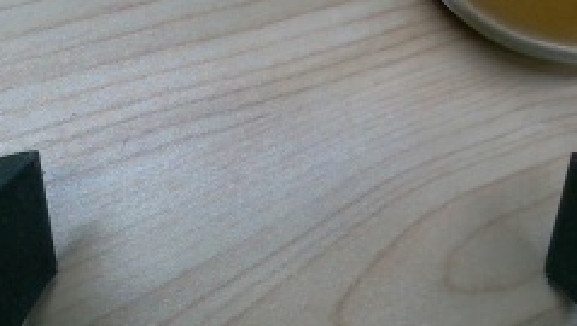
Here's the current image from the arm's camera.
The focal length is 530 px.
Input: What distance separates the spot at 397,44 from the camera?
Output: 4.7 inches
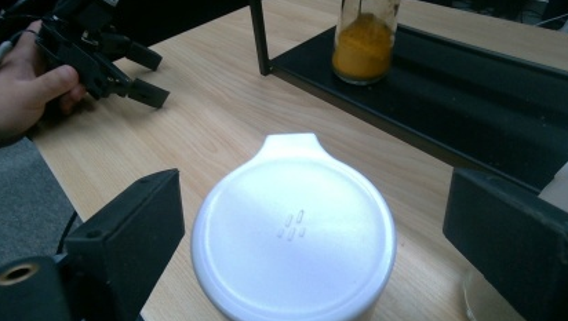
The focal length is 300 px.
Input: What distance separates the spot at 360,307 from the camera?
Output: 2.8 inches
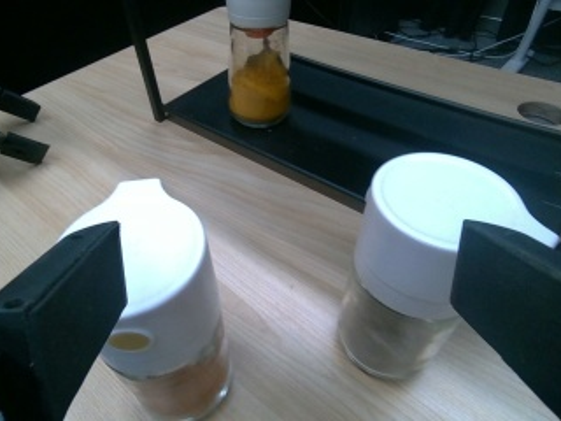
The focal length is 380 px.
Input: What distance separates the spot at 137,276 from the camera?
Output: 5.1 inches
